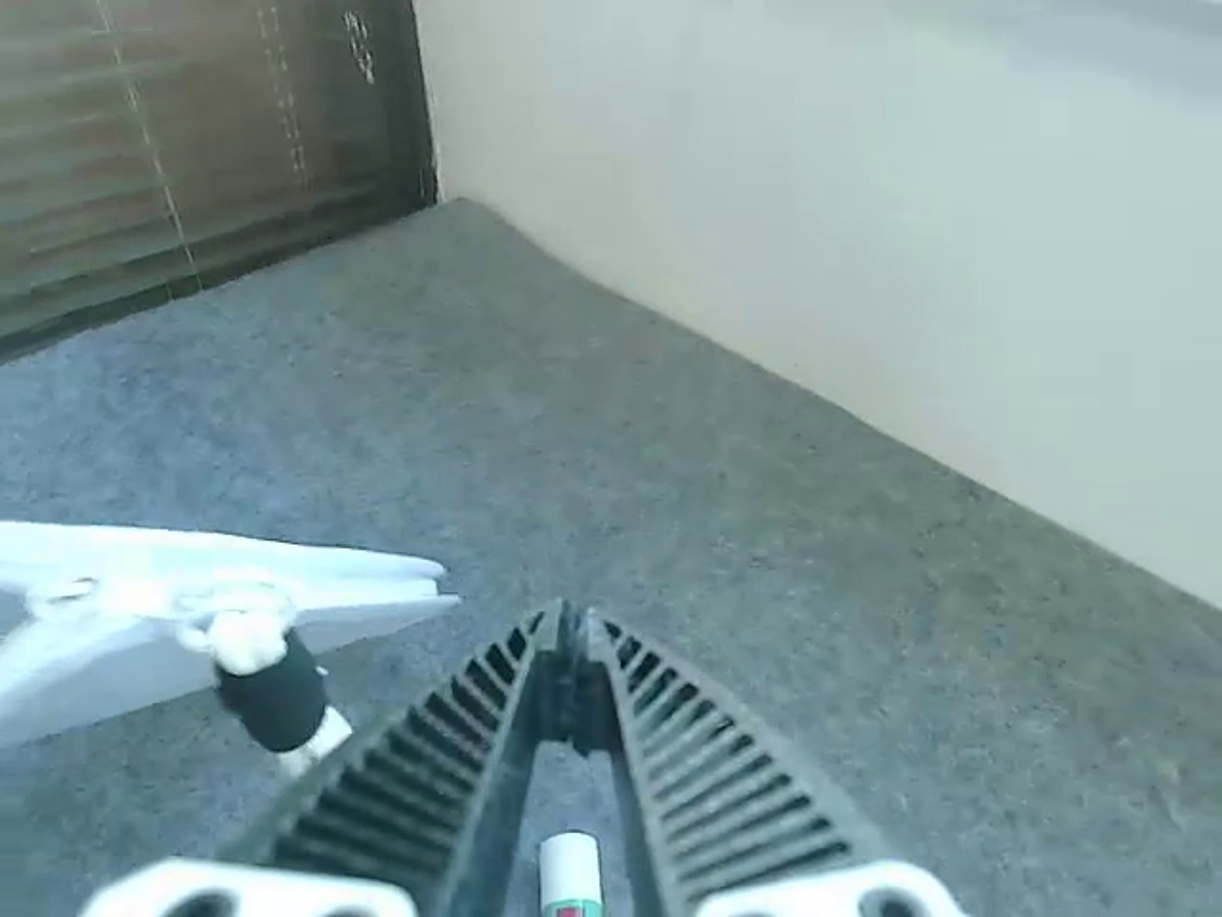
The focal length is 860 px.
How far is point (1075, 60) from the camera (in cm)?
31.9
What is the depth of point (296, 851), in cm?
8.1
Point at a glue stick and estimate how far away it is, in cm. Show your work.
Location: (566, 870)
Edge pixels: (539, 874), (600, 874)
Size in the image = 600 − 539 = 61 px
Physical size ≈ 2.0 cm
Distance from the camera = focal length × physical size ÷ size in the image = 860 × 2.0 ÷ 61 = 28.2 cm
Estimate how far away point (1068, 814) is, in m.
0.320
